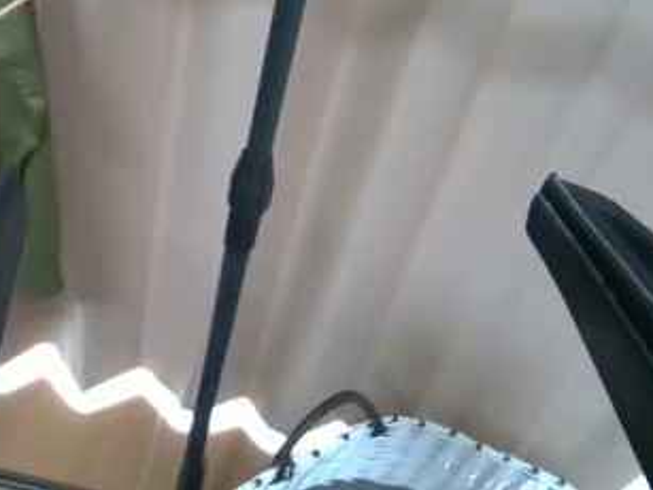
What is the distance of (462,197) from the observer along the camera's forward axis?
92.4 cm

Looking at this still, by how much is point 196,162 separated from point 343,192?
0.197 m

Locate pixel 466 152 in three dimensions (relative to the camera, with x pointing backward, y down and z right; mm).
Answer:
(-870, -113, 169)

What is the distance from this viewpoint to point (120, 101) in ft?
2.634

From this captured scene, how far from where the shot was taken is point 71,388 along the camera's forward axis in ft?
3.886

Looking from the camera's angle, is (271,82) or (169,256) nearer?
(271,82)

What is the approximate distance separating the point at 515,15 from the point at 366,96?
0.177 meters

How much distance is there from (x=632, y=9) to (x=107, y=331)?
0.886 meters

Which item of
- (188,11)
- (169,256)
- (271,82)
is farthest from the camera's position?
(169,256)

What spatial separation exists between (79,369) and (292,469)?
603 mm

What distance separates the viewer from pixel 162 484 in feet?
3.733

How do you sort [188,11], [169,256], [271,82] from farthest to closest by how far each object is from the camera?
[169,256] > [188,11] > [271,82]

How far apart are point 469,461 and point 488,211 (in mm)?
317

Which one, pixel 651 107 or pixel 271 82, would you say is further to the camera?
pixel 651 107

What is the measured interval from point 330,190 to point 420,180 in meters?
0.115

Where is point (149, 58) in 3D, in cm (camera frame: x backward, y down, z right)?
(-75.8, -21.1, -20.0)

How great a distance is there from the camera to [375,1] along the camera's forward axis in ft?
2.362

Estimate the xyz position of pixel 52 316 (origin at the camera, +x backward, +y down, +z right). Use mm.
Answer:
(-1118, 122, -464)

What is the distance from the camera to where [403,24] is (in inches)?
29.22

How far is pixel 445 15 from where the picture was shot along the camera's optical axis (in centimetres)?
73.6

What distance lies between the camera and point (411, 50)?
764 mm

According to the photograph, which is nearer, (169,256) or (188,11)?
(188,11)

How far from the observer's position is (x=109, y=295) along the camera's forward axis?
1.075 meters
